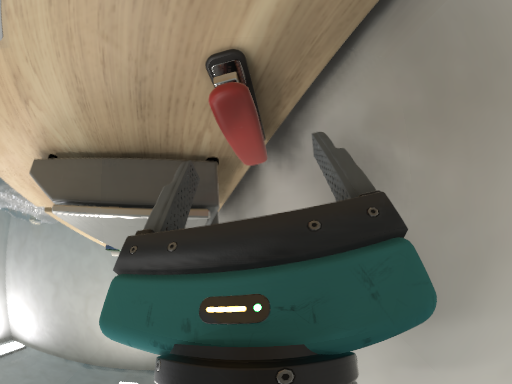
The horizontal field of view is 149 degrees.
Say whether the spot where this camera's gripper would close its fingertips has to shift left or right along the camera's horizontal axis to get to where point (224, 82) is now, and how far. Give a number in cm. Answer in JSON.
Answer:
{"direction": "left", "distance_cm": 2.1}

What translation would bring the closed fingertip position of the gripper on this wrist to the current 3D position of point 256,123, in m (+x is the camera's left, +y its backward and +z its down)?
(-0.003, -0.014, -0.032)

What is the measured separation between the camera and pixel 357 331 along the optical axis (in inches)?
1.28

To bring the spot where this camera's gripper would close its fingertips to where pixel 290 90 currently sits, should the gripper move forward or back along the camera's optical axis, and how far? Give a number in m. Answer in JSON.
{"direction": "forward", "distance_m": 0.047}

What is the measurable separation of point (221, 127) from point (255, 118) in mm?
30

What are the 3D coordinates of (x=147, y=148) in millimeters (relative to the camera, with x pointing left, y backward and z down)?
(157, -251, -63)

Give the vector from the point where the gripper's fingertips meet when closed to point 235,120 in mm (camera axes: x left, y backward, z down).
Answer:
(14, -3, -31)

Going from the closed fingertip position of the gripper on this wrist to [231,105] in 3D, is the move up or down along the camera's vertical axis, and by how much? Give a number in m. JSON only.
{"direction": "up", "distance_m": 0.038}

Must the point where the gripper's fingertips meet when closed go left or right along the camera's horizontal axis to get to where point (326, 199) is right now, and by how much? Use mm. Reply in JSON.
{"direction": "right", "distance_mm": 74}

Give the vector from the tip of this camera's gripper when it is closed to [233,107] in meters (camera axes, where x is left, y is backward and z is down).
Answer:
(0.014, 0.010, -0.037)

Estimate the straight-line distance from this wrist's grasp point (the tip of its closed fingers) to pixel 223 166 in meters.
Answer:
0.190

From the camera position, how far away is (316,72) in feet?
0.572

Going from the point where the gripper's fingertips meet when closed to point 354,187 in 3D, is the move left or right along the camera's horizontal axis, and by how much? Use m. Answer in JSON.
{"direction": "right", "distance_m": 0.049}

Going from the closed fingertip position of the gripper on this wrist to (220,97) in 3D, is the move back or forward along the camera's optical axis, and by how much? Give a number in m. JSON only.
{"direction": "back", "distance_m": 0.019}

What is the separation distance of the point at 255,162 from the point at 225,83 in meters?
0.127

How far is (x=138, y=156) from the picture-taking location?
263 mm

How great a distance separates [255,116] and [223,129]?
30 millimetres

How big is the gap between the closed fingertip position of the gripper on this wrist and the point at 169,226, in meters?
0.081

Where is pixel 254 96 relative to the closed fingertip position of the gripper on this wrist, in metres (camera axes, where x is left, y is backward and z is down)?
(-0.001, -0.042, -0.074)

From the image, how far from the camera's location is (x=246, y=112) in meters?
0.148
